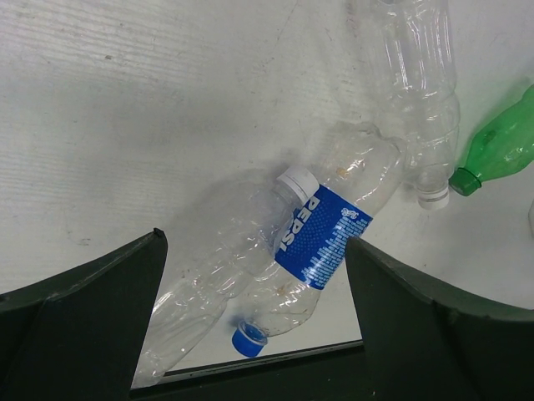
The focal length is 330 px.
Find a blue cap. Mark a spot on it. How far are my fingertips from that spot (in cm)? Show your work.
Where the fingertips would meet: at (254, 242), depth ~ 14.9 cm
Blue cap: at (249, 340), depth ~ 29.9 cm
Ahead = object depth - fingertip depth = 29.9 - 14.9 = 15.0 cm
Right of the fingertips ~ -1.0 cm
Down from the fingertips ~ 10.7 cm
Distance = sqrt(ahead**2 + right**2 + down**2) = sqrt(15.0**2 + (-1.0)**2 + 10.7**2) = 18.5 cm
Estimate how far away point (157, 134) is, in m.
0.24
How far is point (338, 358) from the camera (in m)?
0.42
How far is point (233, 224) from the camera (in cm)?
28.4
